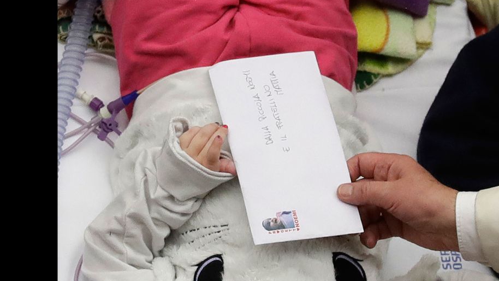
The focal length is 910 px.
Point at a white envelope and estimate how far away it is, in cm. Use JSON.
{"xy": [284, 147], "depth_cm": 94.6}
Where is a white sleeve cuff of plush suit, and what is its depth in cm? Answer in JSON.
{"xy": [185, 167], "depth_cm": 92.3}
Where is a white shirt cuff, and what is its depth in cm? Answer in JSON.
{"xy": [468, 227], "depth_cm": 90.2}
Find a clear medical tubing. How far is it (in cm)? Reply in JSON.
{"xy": [74, 56], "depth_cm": 114.9}
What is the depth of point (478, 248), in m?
0.906
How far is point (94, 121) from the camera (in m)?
1.121
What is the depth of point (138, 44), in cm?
107.8
